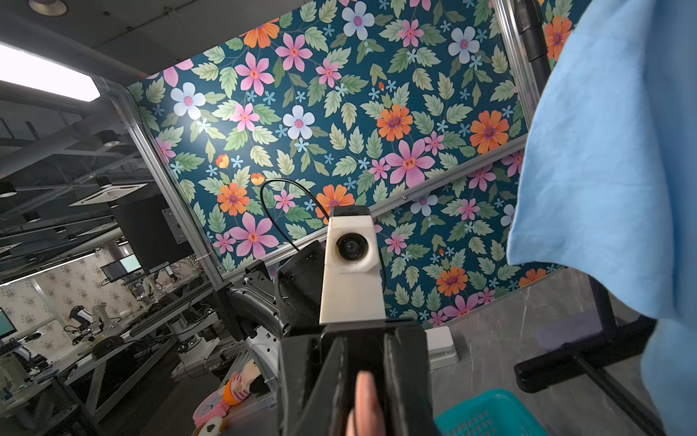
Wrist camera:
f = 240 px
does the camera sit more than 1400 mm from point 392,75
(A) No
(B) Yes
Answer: A
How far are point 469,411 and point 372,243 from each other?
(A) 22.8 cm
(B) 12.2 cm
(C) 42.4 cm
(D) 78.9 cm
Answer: C
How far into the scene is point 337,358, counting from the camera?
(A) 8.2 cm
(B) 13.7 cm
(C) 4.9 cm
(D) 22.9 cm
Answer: A
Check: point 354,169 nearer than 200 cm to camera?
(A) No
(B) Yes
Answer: B
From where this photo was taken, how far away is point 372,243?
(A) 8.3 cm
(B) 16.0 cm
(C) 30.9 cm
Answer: B
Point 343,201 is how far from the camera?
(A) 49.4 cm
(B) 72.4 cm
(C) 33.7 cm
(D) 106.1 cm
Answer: B
